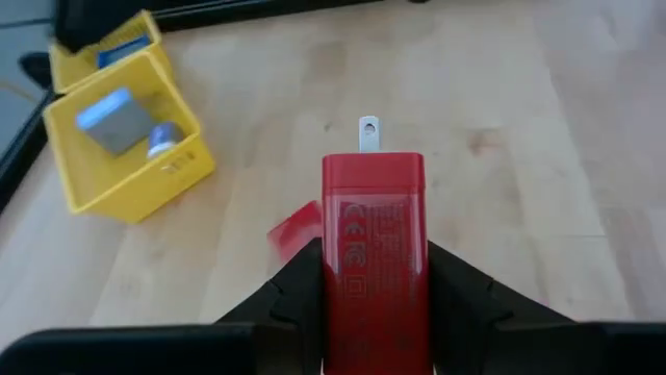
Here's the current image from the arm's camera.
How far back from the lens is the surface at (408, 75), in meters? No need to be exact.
0.32

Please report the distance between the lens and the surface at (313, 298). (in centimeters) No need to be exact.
7

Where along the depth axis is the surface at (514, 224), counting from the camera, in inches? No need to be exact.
9

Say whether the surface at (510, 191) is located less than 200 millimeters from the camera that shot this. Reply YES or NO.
NO

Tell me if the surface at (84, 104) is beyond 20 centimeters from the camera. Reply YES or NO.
YES

